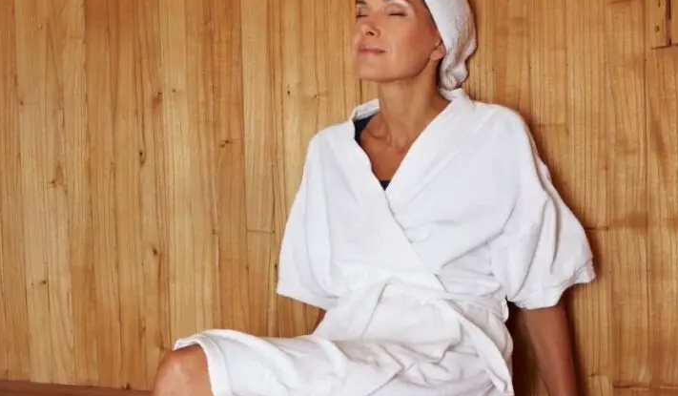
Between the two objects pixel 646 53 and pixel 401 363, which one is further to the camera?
pixel 646 53

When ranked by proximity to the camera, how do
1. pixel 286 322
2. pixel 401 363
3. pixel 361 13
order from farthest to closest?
pixel 286 322, pixel 361 13, pixel 401 363

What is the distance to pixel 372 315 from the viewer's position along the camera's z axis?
74.4 inches

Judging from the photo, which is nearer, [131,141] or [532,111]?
[532,111]

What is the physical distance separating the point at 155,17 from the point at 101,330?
869mm

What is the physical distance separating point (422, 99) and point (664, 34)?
515 millimetres

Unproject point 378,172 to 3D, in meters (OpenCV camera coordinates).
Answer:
(0.08, -0.05, 2.09)

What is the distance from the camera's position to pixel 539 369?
7.19ft

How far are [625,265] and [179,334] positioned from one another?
46.5 inches

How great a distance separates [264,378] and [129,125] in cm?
130

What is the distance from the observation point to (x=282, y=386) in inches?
61.8

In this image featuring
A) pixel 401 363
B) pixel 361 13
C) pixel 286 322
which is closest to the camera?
pixel 401 363

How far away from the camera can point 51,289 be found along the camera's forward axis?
283 centimetres

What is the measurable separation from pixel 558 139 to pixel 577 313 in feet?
1.27

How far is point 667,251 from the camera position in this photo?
6.97 ft

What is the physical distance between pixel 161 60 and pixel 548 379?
1.32 metres

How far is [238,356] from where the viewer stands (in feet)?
5.22

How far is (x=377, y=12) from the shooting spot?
2.03 metres

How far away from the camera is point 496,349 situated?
1867 millimetres

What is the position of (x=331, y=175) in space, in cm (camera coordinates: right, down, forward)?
(-2, -5, 213)

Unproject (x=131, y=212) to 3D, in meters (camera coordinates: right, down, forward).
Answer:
(-0.56, 0.04, 2.71)

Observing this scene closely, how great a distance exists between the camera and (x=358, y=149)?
208 centimetres

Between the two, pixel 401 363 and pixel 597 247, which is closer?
pixel 401 363
